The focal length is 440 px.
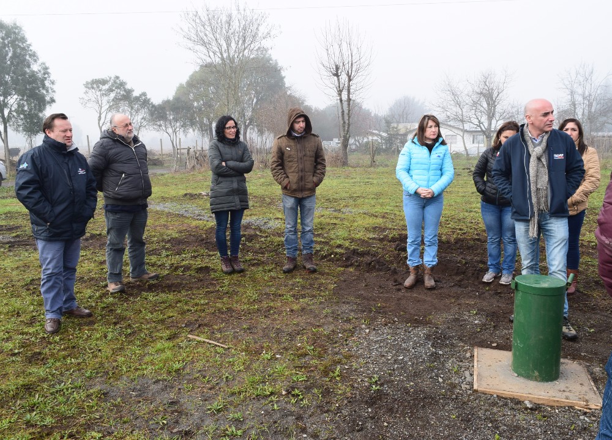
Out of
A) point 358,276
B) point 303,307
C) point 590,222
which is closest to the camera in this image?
point 303,307

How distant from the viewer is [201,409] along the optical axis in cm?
300

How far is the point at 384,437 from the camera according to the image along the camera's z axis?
8.89 ft

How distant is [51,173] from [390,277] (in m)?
4.03

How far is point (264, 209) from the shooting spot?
11.2m

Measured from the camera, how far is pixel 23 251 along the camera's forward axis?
7.46 metres

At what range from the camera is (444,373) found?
3.41m

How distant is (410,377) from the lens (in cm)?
335

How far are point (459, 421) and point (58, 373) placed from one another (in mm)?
3016

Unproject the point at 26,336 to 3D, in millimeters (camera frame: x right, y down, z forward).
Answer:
(-2620, 1091, 4141)

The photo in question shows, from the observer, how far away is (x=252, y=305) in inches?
191

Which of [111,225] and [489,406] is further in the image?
[111,225]

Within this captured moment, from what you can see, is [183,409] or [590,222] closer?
[183,409]

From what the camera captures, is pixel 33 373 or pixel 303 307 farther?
pixel 303 307

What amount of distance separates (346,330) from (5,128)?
91.6ft

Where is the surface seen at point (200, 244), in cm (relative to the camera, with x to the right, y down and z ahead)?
(-183, 42, 769)

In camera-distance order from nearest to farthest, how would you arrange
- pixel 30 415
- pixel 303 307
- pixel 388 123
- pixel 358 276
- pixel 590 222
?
pixel 30 415
pixel 303 307
pixel 358 276
pixel 590 222
pixel 388 123

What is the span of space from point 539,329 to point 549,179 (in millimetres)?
1381

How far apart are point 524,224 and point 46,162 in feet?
14.7

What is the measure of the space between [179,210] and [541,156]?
30.9ft

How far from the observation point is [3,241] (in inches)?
324

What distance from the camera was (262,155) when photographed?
3088 cm

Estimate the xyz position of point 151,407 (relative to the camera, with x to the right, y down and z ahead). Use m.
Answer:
(-1.06, 1.29, 3.03)
